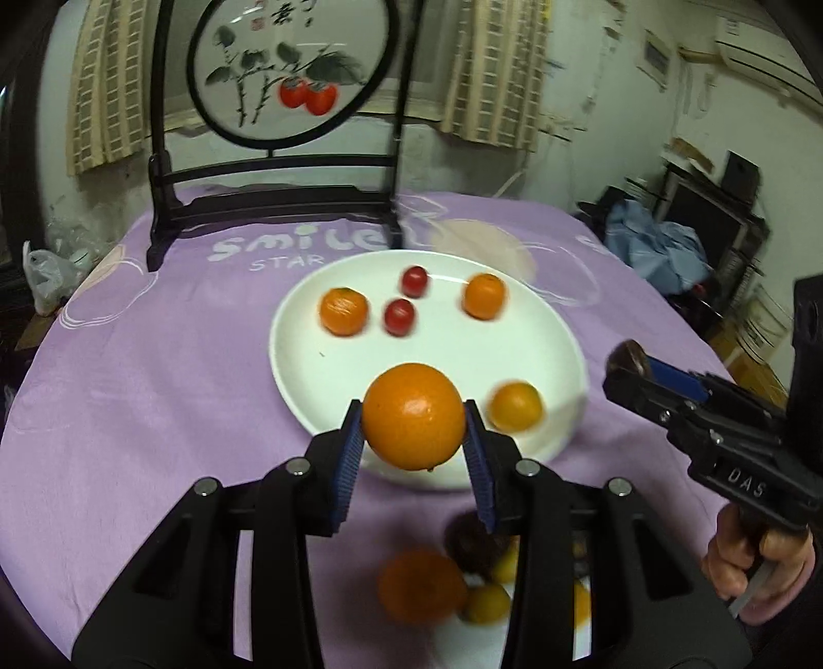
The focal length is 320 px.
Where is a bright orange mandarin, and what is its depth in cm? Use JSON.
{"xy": [484, 294], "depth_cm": 28.9}
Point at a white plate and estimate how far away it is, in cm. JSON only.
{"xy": [321, 370], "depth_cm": 23.3}
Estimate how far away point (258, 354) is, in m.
0.237
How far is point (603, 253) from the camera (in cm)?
49.8
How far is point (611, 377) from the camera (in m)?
0.136
